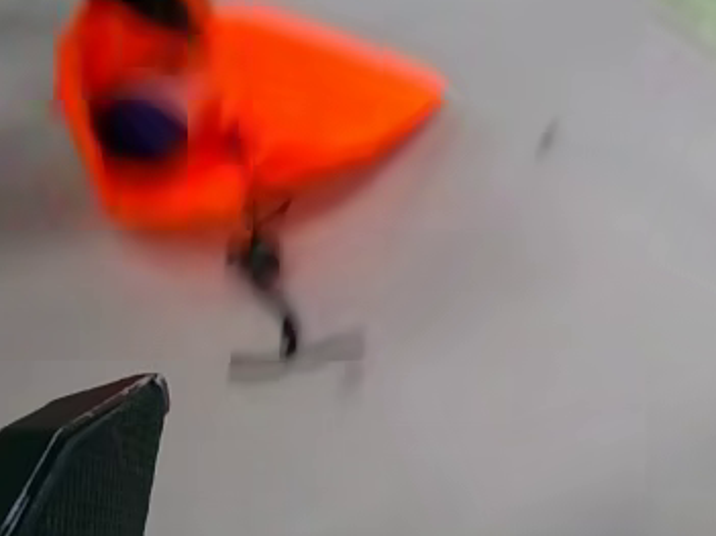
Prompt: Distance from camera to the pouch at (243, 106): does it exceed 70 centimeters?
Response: no

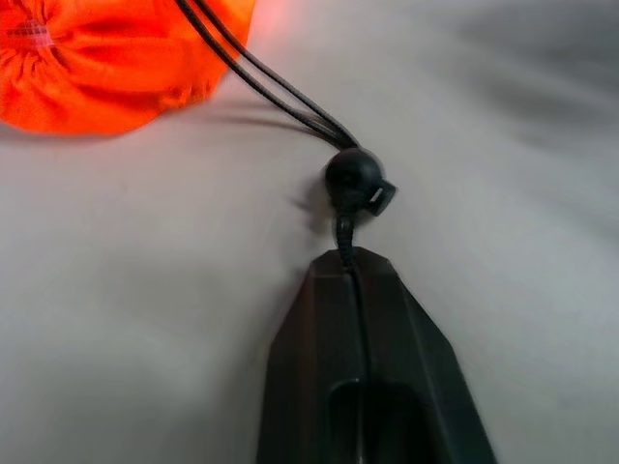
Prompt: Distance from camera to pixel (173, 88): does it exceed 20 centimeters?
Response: no

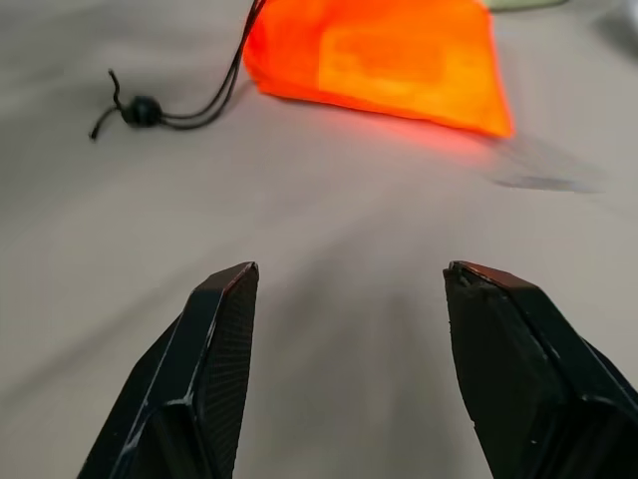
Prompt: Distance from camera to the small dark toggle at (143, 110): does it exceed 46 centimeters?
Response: no

